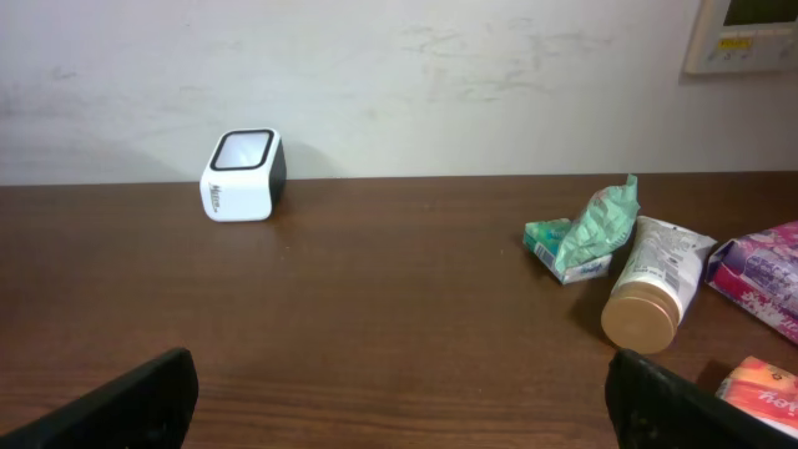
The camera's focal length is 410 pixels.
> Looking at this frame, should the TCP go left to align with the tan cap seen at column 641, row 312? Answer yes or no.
no
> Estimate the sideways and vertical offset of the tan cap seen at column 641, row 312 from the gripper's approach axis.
right: 17.9 cm / down: 11.0 cm
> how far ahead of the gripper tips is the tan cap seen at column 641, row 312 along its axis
17.0 cm
